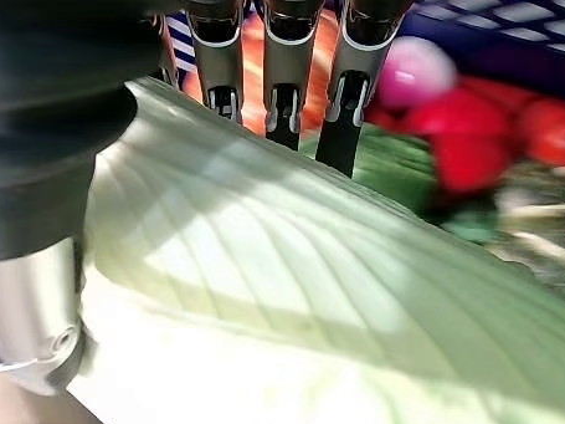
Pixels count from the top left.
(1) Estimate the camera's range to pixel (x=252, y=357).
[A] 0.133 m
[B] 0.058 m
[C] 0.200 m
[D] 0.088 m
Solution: D
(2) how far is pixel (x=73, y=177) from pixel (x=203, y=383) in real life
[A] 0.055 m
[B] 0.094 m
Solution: A
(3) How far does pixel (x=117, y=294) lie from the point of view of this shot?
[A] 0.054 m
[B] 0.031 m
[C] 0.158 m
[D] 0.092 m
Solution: D
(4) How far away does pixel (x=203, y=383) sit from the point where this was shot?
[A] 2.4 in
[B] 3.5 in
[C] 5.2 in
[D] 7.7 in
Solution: B
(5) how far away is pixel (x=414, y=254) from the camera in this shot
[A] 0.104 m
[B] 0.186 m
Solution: A
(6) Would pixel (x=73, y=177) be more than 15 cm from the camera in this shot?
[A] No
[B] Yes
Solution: A
